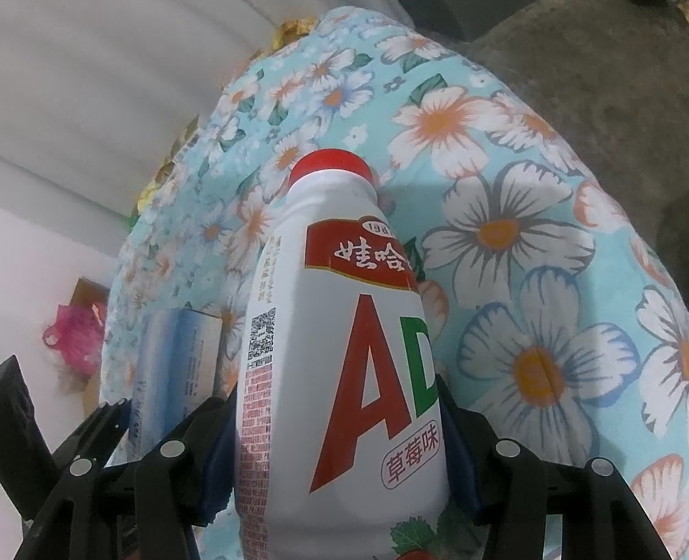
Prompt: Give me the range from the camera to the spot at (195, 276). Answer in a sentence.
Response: The z-distance from the camera to the spot at (195, 276) is 25.0 cm.

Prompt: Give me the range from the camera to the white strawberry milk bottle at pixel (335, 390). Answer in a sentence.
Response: The z-distance from the camera to the white strawberry milk bottle at pixel (335, 390) is 7.5 cm.

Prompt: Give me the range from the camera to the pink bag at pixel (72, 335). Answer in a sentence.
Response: The z-distance from the camera to the pink bag at pixel (72, 335) is 90.8 cm.

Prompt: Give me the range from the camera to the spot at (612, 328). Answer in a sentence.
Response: The z-distance from the camera to the spot at (612, 328) is 8.1 cm.

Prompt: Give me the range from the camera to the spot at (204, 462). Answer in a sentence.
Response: The z-distance from the camera to the spot at (204, 462) is 6.9 cm.

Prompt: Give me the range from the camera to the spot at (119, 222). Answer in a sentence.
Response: The z-distance from the camera to the spot at (119, 222) is 110.3 cm.

